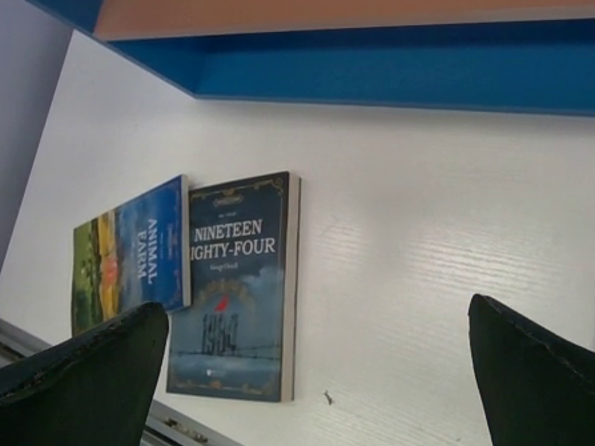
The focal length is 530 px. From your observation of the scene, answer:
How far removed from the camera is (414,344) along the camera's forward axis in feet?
1.35

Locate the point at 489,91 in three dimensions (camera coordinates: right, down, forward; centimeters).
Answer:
(15.3, -10.5, 41.3)

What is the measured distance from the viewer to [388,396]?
1.357 ft

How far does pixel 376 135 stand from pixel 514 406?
0.39m

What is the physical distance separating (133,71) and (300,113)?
0.930ft

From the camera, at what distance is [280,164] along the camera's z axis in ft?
1.73

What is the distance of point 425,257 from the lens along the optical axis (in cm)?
42.2

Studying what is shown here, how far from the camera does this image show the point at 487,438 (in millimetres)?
364

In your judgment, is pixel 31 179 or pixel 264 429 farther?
pixel 31 179

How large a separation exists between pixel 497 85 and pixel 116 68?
0.51 meters

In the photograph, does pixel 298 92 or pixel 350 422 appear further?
pixel 298 92

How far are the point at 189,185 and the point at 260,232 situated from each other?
0.446ft

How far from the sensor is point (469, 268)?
40.0 cm

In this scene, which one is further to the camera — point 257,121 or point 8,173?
point 8,173

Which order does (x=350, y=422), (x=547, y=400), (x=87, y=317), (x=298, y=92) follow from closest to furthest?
(x=547, y=400), (x=350, y=422), (x=298, y=92), (x=87, y=317)

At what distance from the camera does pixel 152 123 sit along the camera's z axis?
0.65m

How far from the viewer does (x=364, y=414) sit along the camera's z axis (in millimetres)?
421

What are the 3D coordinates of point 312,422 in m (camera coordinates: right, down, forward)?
(0.013, 0.172, 0.446)

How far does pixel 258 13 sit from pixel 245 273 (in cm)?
22.6

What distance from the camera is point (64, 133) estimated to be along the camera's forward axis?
2.470 ft

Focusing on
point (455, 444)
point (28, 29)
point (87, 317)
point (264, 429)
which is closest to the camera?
point (455, 444)

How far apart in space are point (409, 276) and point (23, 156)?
639mm

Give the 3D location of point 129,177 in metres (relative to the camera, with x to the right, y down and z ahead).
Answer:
(-0.201, -0.054, 0.651)
